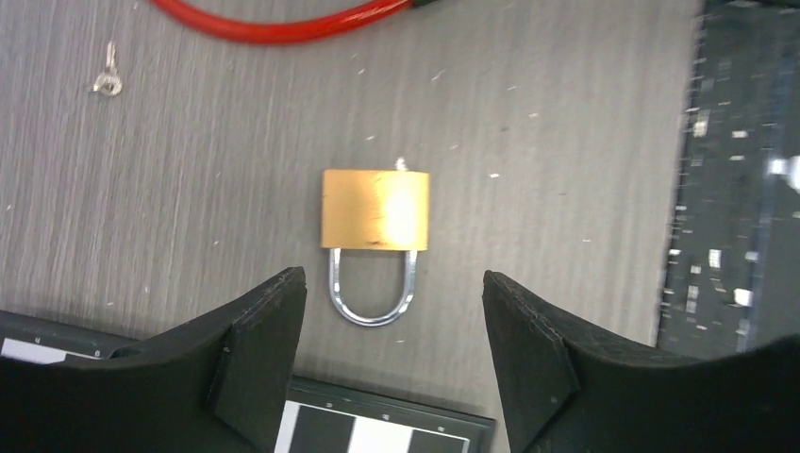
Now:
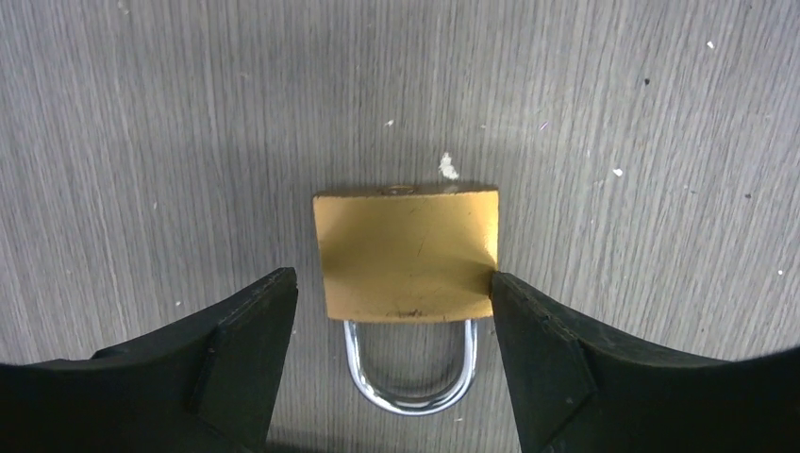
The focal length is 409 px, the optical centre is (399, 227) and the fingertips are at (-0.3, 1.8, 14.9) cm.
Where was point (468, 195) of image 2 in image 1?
[412, 173]
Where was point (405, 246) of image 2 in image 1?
[375, 199]
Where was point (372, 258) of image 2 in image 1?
[354, 206]
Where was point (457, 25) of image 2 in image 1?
[409, 92]
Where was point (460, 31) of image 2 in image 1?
[411, 95]
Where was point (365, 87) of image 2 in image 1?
[358, 117]
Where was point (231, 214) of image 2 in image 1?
[267, 183]
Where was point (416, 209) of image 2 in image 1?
[383, 178]
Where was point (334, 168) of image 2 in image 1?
[336, 160]
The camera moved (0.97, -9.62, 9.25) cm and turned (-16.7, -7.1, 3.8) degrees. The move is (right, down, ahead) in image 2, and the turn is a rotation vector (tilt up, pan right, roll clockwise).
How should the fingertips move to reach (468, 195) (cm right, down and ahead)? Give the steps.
In image 1: (412, 173)
Lens distortion: small
With the camera's turn undone = (412, 173) rotated by (16.7, 7.1, -3.8) degrees = (459, 39)
Shift in y = 39 - 195 = -156 px
Pixels from centre = 39 - 227 = -188 px
Depth = (focal length * move down - pixels from centre * move ahead) / shift = (409 * (-9.62) - (-188) * 9.25) / (-156) = (-3934.58 - (-1739)) / (-156) = -2195.58 / (-156) = 14.1 cm
Right of the camera = (x - centre x) * depth / focal length = (468 - 399) * 14.1 / 409 = 2.4 cm
Down from the camera = (y - centre y) * depth / focal length = (195 - 227) * 14.1 / 409 = -1.1 cm
From the fingertips = (right, down, depth) - fingertips = (2.4, -1.1, 14.1) - (-0.3, 1.8, 14.9) = (2.7, -2.9, -0.8) cm
Between the fingers? no
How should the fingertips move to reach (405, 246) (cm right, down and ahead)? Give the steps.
In image 1: (375, 199)
Lens distortion: small
With the camera's turn undone = (375, 199) rotated by (16.7, 7.1, -3.8) degrees = (420, 73)
Shift in y = 73 - 246 = -173 px
Pixels from centre = 73 - 227 = -154 px
Depth = (focal length * move down - pixels from centre * move ahead) / shift = (409 * (-9.62) - (-154) * 9.25) / (-173) = (-3934.58 - (-1424.5)) / (-173) = -2510.08 / (-173) = 14.5 cm
Right of the camera = (x - centre x) * depth / focal length = (405 - 399) * 14.5 / 409 = 0.2 cm
Down from the camera = (y - centre y) * depth / focal length = (246 - 227) * 14.5 / 409 = 0.7 cm
From the fingertips = (right, down, depth) - fingertips = (0.2, 0.7, 14.5) - (-0.3, 1.8, 14.9) = (0.5, -1.1, -0.4) cm
Between the fingers? maybe
